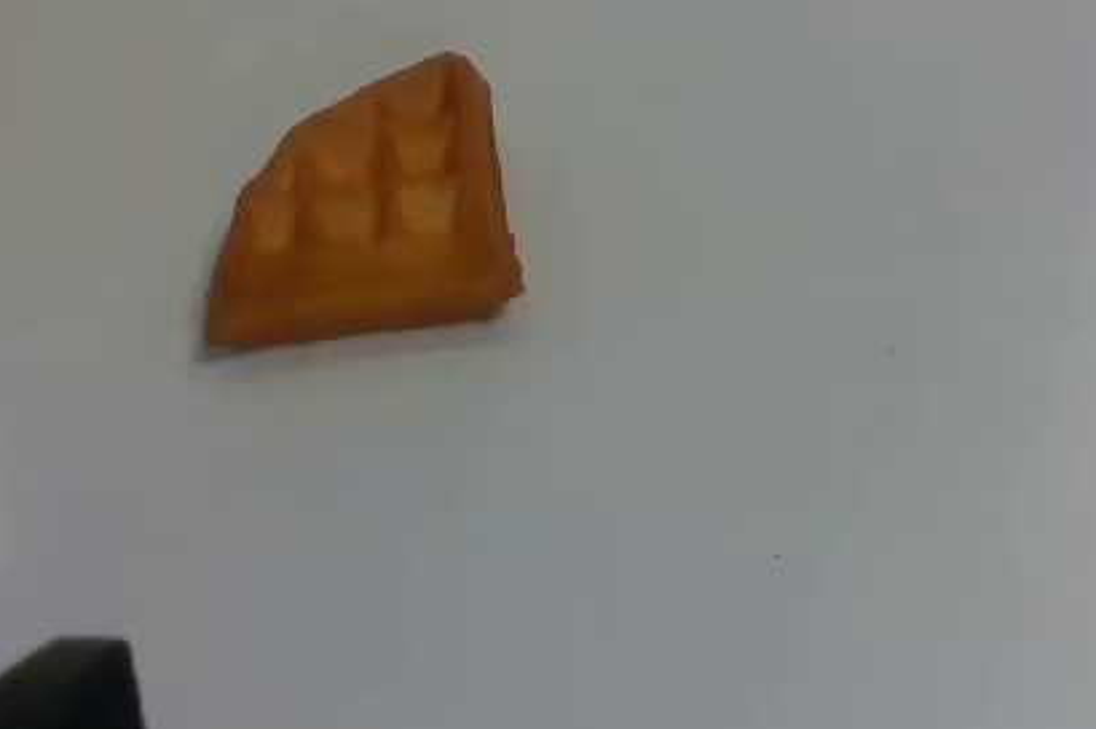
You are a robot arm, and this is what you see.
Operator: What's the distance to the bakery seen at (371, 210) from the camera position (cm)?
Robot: About 45.5 centimeters from the camera.
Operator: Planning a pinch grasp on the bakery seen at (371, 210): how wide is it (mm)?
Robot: 74 millimeters, roughly.
